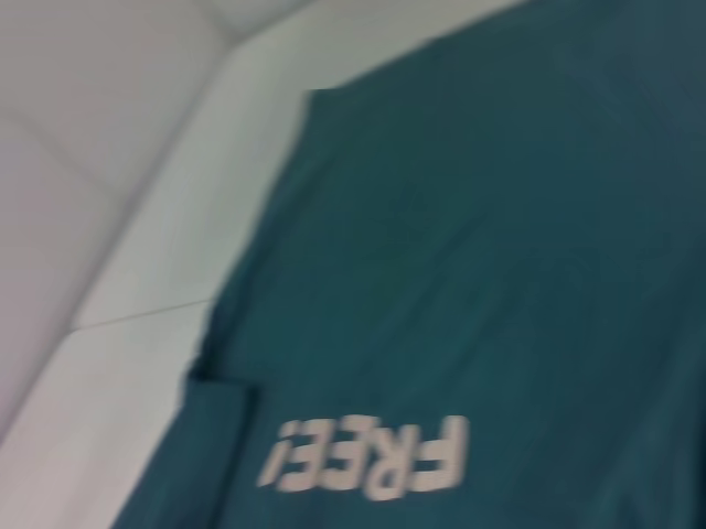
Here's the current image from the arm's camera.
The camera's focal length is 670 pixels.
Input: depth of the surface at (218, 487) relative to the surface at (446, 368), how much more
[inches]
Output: ~3.1 inches
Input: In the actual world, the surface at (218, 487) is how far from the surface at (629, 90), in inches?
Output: ~17.2 inches
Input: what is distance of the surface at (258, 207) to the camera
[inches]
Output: ~30.9 inches
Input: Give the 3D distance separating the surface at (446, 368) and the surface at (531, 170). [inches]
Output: ~6.8 inches
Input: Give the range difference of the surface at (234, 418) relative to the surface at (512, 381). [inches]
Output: ~6.3 inches
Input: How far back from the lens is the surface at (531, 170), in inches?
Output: ~20.3 inches
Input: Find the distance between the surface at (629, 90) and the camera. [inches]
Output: ~19.7 inches
